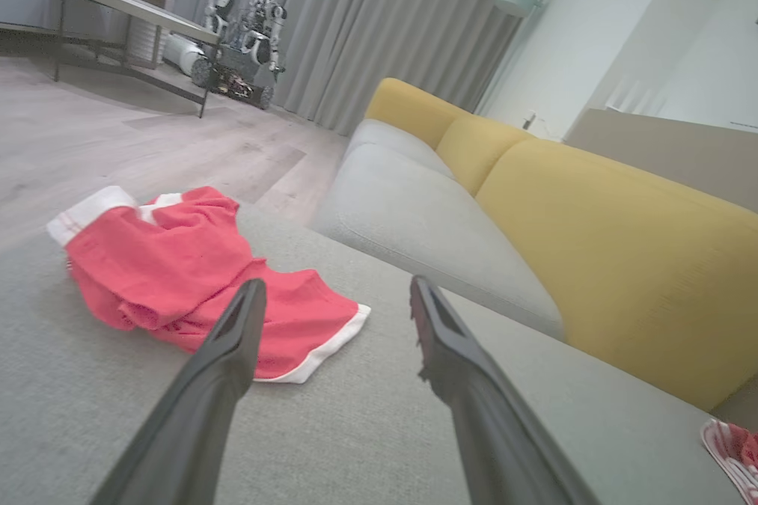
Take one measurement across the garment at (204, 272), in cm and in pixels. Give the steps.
True size ≈ 25.1 cm
Opposite edges: (57, 217), (359, 332)
Apparent size = √((359 - 57)² + (332 - 217)²) = 323 px
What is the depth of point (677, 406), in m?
0.510
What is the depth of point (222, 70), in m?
3.010
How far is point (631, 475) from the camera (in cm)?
32.2
